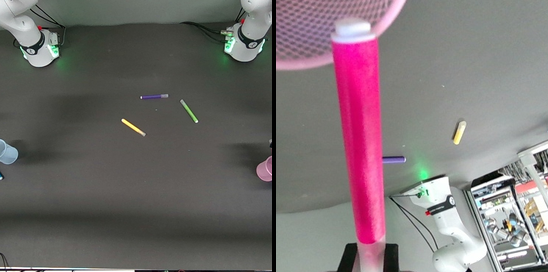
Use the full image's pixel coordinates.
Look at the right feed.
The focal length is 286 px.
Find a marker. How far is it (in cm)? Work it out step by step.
Location: (361, 132)
Edges: (345, 153), (382, 151)
Size in pixels = sqrt((382 - 345)**2 + (153 - 151)**2) = 37 px
Real size ~ 1.3 cm
Distance = focal length * real size / size in pixels = 286 * 1.3 / 37 = 10.0 cm
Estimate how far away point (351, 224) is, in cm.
110.5
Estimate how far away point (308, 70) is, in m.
0.293
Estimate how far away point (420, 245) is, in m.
1.403
